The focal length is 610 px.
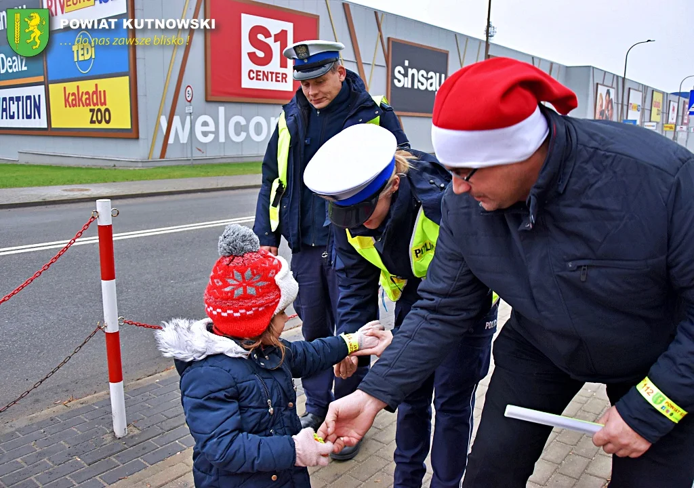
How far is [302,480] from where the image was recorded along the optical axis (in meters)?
2.36

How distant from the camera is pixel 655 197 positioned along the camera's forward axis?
167cm

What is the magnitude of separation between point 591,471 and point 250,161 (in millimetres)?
22629

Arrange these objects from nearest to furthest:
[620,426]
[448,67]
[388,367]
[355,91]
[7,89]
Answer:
[620,426], [388,367], [355,91], [7,89], [448,67]

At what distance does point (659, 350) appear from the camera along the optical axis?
1.88 metres

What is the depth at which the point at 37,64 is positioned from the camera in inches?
985

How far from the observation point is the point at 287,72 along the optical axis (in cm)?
2456

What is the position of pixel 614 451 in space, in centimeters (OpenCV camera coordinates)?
(81, 63, 186)

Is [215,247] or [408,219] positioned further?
[215,247]

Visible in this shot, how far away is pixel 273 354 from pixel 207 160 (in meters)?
21.6

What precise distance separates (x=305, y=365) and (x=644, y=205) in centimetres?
143

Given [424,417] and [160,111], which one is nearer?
[424,417]

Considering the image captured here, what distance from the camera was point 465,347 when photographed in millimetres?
2750

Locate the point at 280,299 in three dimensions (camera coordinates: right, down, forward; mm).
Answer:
(-247, 207, 2266)

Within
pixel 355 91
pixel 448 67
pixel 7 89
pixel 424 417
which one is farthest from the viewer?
pixel 448 67

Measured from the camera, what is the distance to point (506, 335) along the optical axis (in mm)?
2312

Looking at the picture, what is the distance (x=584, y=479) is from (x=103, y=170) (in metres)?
20.5

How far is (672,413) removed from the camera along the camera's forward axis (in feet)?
5.69

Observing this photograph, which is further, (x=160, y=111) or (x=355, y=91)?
(x=160, y=111)

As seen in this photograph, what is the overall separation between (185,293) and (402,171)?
4544mm

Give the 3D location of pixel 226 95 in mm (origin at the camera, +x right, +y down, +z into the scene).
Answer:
(-4471, -5529, 22781)

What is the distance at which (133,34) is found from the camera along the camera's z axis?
20.3 meters

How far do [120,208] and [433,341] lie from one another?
1202 centimetres
